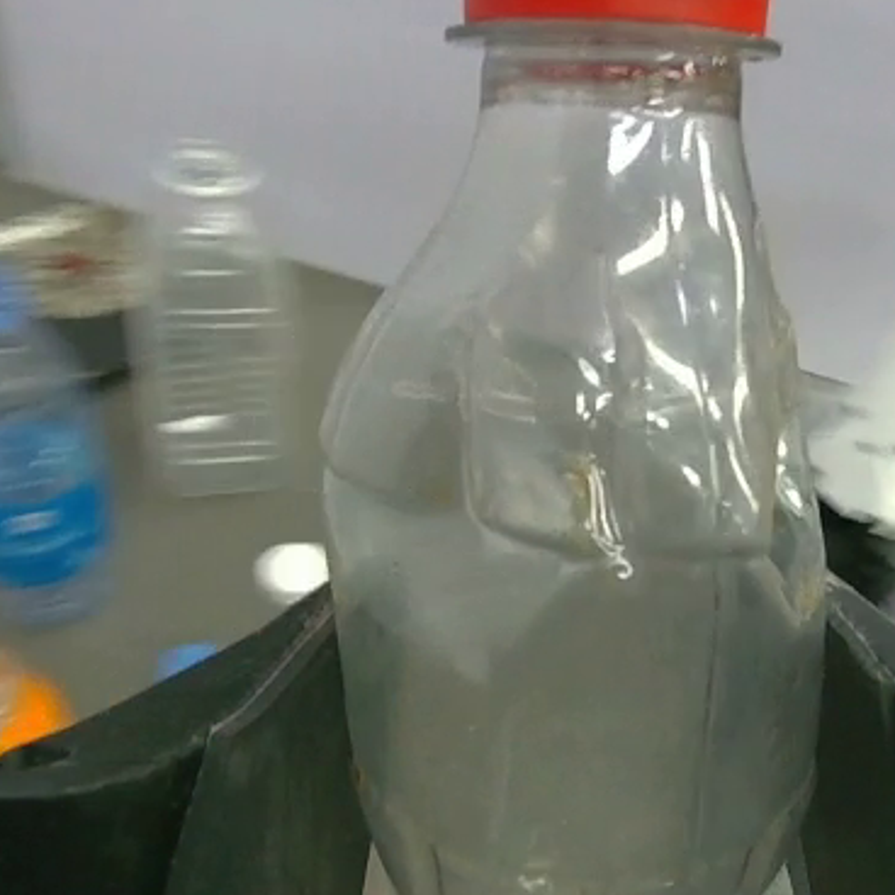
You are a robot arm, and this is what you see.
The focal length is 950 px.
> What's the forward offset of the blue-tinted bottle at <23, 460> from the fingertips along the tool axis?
20.3 cm
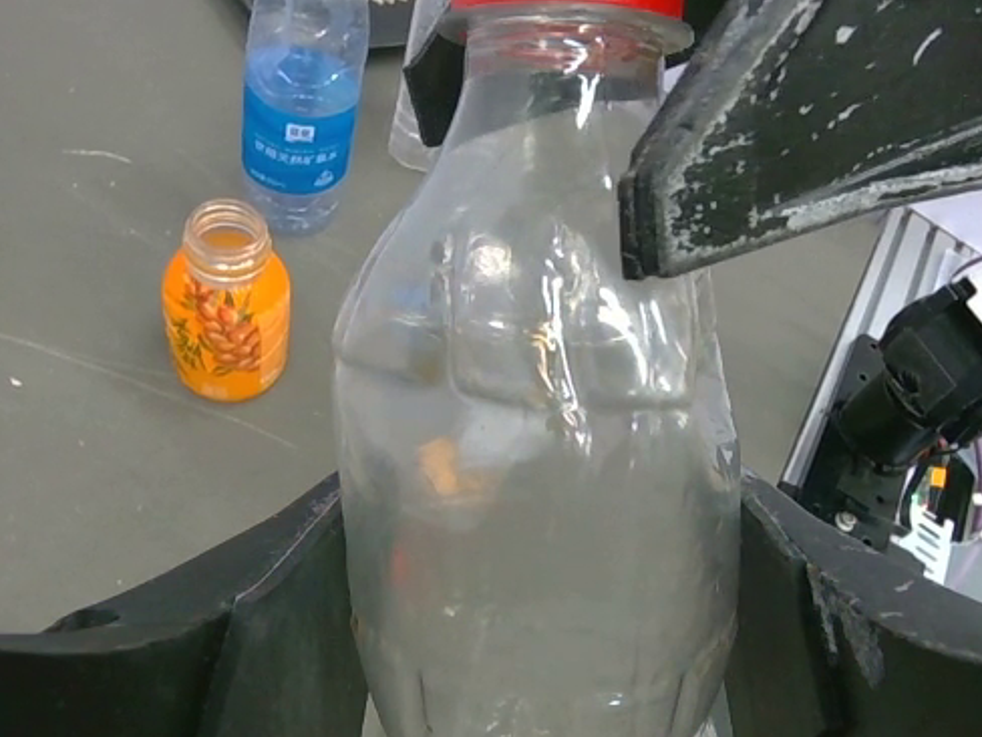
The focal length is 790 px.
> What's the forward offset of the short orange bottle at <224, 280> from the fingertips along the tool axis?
19.5 cm
